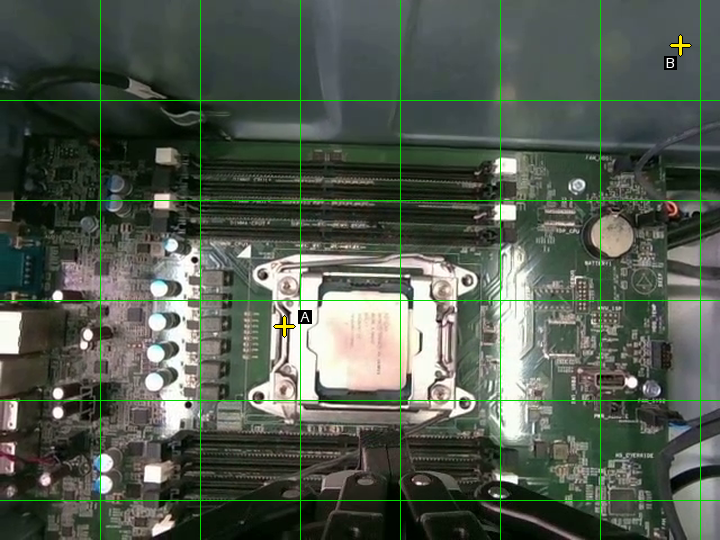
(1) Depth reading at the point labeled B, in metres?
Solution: 0.128 metres
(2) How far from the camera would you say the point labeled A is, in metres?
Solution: 0.200 metres
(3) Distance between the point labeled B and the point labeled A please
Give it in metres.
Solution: 0.171 metres
